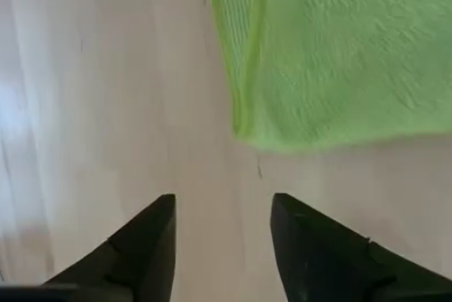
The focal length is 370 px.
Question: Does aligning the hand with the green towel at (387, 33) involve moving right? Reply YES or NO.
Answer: YES.

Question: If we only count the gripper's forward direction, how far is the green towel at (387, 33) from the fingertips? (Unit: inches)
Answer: 2.7 in.

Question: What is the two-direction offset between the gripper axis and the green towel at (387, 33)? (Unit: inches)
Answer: Right: 2.9 in / up: 1.9 in.

